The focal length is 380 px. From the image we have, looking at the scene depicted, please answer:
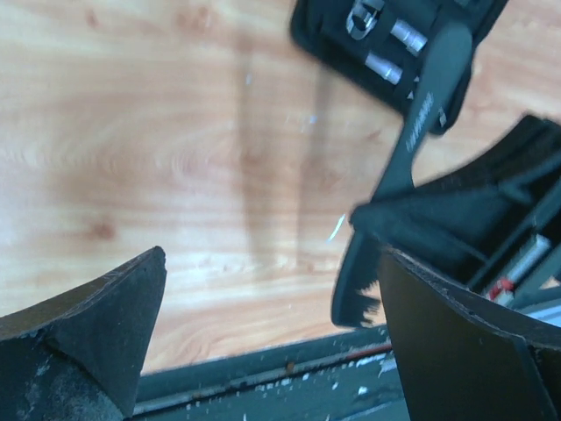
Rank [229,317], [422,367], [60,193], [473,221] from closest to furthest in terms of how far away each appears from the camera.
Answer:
1. [422,367]
2. [473,221]
3. [60,193]
4. [229,317]

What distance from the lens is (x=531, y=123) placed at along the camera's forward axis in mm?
210

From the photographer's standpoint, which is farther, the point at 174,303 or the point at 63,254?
the point at 174,303

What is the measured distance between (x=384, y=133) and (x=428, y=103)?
17.9 cm

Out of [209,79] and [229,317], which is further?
[229,317]

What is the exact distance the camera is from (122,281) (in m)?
0.105

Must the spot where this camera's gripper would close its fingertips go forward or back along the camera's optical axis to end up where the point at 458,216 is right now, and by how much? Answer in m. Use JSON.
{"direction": "forward", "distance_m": 0.067}

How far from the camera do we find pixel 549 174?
19.0 centimetres

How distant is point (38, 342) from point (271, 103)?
0.280 metres

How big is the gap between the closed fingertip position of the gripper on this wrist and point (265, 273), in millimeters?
193

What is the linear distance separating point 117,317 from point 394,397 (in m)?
0.435

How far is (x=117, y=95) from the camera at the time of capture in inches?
10.24

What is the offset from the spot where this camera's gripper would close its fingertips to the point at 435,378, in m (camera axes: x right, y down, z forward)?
(0.044, 0.025, -0.051)

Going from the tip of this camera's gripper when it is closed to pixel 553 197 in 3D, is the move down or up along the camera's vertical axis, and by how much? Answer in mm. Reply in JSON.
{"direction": "up", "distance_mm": 25}

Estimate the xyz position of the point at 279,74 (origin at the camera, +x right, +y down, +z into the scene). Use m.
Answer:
(-0.001, -0.114, 0.320)

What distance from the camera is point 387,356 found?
43.4 centimetres

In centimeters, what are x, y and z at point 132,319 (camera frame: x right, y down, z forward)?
(-4.4, 3.3, 11.3)

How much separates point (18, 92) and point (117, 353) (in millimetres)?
210

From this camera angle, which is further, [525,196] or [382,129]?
[382,129]

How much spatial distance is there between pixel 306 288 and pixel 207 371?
0.116 m

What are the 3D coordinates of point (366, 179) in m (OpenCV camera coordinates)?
(0.087, -0.031, 0.384)

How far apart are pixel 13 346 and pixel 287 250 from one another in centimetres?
29.0

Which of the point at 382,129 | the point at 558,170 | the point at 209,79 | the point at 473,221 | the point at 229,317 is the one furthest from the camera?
the point at 382,129

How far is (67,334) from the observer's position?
76mm

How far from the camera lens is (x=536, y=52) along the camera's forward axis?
1.648 feet

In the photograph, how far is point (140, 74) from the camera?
0.874ft

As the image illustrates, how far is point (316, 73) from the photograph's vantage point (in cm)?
33.8
